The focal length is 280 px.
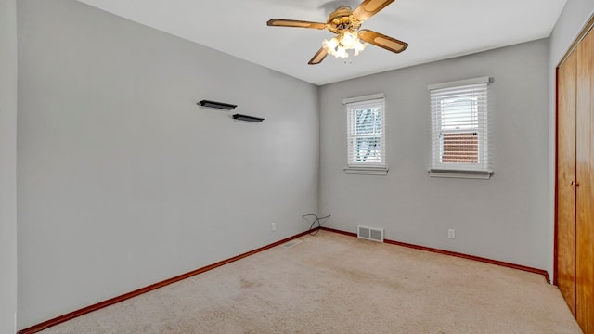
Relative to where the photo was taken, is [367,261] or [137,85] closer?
[137,85]

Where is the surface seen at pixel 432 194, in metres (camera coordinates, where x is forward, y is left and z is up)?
(3.75, -1.82, -0.37)

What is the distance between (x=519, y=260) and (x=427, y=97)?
222 cm

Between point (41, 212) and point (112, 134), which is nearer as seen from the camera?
point (41, 212)

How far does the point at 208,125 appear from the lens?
10.6 feet

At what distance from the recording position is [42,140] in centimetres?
211

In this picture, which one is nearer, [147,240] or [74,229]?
[74,229]

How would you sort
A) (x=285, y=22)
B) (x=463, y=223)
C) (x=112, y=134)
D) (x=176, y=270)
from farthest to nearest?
(x=463, y=223), (x=176, y=270), (x=112, y=134), (x=285, y=22)

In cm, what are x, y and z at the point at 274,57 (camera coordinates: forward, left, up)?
(357, 29, 140)

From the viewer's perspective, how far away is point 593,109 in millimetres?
1774

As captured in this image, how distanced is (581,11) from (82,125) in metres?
3.81

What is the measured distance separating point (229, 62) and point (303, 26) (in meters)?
1.60

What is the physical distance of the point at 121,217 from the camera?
255cm

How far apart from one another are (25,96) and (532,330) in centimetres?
408

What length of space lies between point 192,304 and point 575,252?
10.2 feet

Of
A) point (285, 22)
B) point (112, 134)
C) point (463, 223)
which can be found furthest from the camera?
point (463, 223)

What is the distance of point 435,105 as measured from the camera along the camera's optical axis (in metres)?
3.70

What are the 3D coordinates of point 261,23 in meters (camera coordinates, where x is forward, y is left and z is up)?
(2.67, 0.34, 1.37)

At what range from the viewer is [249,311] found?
2346 millimetres

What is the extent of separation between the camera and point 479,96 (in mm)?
3381

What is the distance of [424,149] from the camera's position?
3.80m

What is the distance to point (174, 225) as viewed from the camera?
294 cm

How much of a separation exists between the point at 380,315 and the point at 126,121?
280 cm
